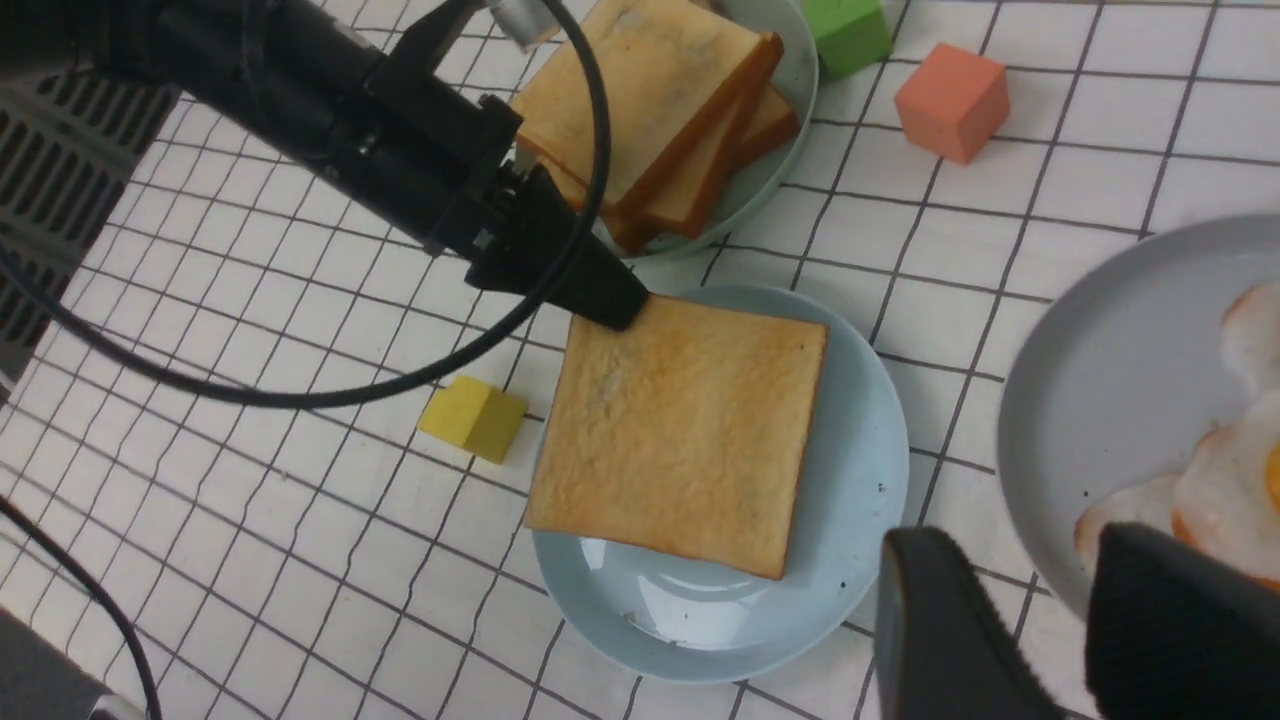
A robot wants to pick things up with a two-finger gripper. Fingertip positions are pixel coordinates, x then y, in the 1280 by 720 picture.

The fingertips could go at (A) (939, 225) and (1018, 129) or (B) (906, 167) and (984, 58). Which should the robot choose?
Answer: B

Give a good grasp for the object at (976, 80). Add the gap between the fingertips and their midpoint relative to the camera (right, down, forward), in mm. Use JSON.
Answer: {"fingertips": [[917, 187], [1010, 55]], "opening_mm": 80, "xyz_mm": [146, -123, 437]}

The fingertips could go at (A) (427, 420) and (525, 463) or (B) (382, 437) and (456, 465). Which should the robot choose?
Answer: A

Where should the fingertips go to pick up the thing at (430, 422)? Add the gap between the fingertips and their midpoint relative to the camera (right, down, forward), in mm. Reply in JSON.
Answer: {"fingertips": [[444, 472], [502, 367]], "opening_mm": 65, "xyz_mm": [-102, 24, 500]}

